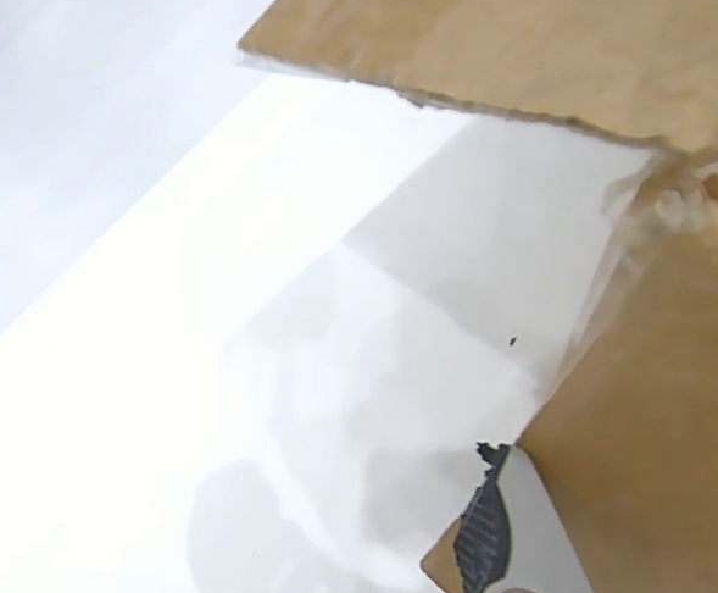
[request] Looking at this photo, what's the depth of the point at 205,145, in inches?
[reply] 13 in
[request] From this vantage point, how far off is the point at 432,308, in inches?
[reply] 10 in
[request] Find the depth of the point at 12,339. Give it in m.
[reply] 0.28 m
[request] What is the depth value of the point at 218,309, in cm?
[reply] 27 cm
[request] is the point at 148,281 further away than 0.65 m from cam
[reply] No
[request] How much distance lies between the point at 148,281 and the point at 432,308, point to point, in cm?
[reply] 14 cm
